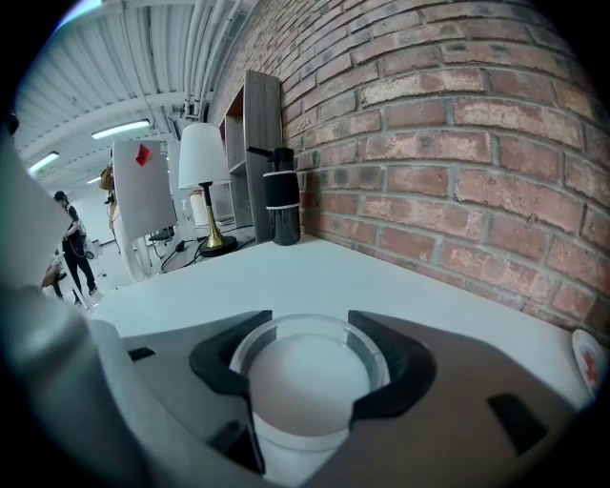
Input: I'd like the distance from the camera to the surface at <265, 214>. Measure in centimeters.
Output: approx. 47.8 centimeters
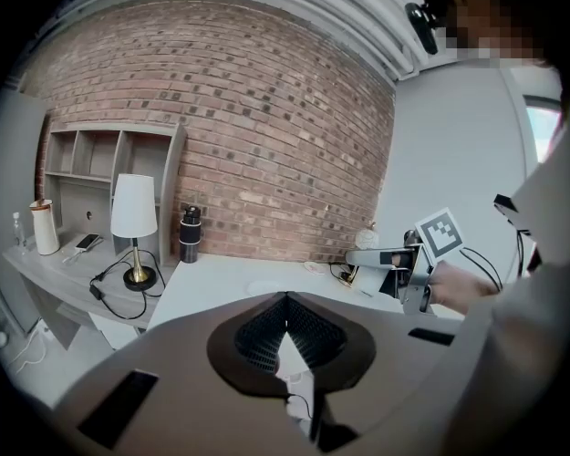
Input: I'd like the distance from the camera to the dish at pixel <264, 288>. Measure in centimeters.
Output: approx. 56.2 centimeters
